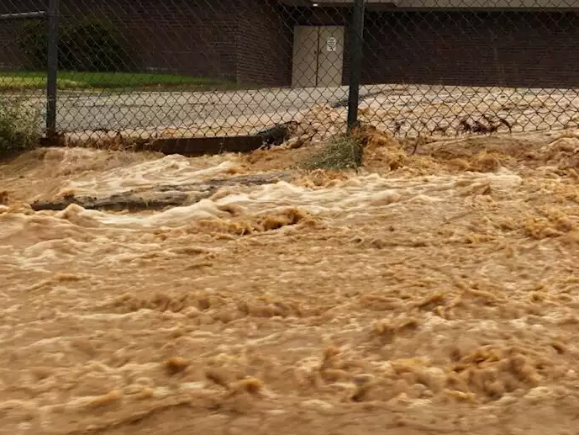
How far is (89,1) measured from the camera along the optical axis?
14785 mm

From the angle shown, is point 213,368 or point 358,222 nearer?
point 213,368

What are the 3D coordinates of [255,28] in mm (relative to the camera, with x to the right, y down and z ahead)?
(-617, -3389, 15092)

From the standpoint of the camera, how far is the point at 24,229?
347cm

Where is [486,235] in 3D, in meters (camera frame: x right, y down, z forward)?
(0.73, 0.07, 3.11)

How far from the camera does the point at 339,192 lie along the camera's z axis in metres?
3.99

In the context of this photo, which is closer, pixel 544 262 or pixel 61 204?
pixel 544 262

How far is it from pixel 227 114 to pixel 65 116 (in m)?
1.68

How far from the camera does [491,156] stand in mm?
4597

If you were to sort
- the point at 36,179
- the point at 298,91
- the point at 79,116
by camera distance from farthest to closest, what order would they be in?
the point at 298,91 > the point at 79,116 > the point at 36,179

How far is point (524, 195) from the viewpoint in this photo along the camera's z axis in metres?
3.66

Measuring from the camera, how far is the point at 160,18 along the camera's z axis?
1463cm

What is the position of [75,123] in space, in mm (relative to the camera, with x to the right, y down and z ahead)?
(-1660, -729, 6523)

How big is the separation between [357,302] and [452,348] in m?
0.45

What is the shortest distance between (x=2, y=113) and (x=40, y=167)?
0.56m

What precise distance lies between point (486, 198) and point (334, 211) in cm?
66

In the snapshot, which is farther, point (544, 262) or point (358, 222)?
point (358, 222)

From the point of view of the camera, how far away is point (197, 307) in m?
2.48

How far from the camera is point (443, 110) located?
19.1ft

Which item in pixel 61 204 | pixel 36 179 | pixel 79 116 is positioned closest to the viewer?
pixel 61 204

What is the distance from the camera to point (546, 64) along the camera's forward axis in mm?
15614

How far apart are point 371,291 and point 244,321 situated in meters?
0.43

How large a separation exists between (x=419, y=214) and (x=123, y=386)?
1.88 meters
